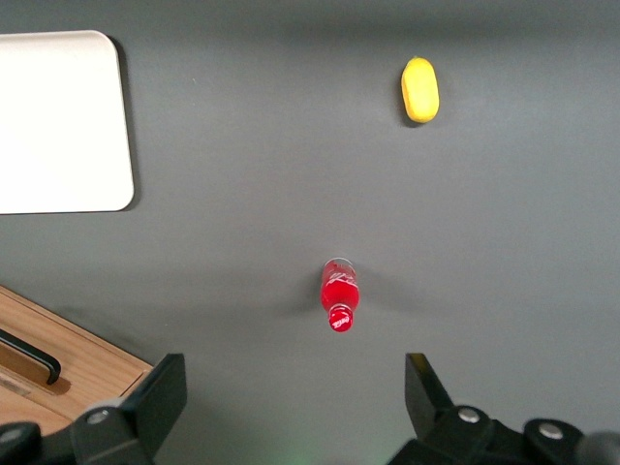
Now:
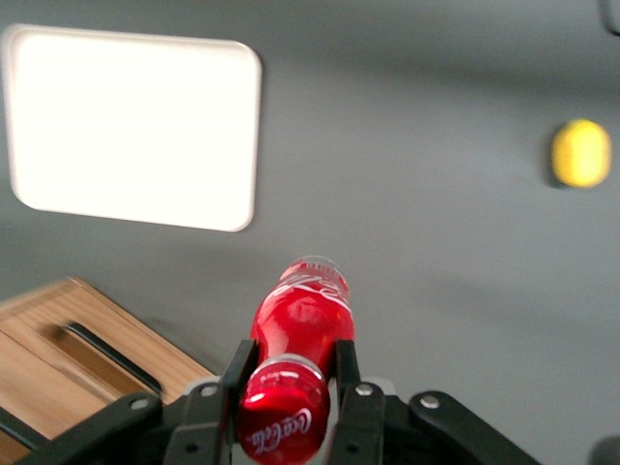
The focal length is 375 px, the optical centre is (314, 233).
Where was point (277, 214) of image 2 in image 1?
[159, 190]
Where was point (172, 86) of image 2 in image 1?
[40, 82]
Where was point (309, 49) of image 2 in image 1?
[159, 31]
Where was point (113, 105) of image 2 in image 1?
out of view
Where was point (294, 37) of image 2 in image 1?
[143, 21]
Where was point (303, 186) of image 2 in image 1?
[177, 159]
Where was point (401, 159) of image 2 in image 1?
[262, 121]
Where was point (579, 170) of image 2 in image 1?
[420, 106]
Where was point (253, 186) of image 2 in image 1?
[131, 166]
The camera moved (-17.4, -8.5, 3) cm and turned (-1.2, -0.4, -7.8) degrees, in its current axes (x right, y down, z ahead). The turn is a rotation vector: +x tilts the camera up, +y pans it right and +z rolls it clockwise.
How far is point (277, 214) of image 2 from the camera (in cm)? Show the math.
Match in image 1: (159, 190)
Lens distortion: small
Without the rotation = (159, 190) rotated by (1.2, 0.4, 7.8) degrees = (169, 162)
Shift in x = 169 - 277 = -108 px
Pixels from centre = 169 - 314 = -145 px
Depth = (focal length * move right - pixels from centre * move ahead) / shift = (375 * (-17.4) - (-145) * 3) / (-108) = (-6525 - (-435)) / (-108) = -6090 / (-108) = 56.4 cm
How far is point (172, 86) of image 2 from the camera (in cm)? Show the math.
Match in image 1: (40, 82)
Lens distortion: small
Without the rotation = (40, 82) rotated by (1.2, 0.4, 7.8) degrees = (65, 38)
Shift in x = 65 - 172 = -107 px
Pixels from centre = 65 - 314 = -249 px
Depth = (focal length * move right - pixels from centre * move ahead) / shift = (375 * (-17.4) - (-249) * 3) / (-107) = (-6525 - (-747)) / (-107) = -5778 / (-107) = 54.0 cm
